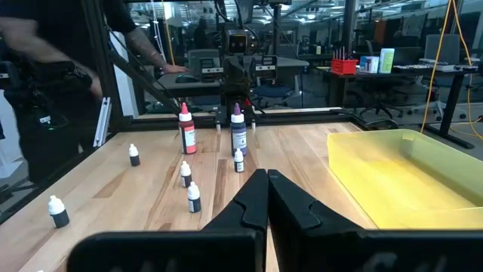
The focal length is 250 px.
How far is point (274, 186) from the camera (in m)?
0.087
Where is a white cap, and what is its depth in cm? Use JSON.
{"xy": [56, 205], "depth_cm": 33.1}
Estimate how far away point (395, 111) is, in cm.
319.2
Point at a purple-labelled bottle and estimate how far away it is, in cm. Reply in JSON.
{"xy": [238, 127], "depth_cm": 47.2}
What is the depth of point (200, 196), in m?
0.395
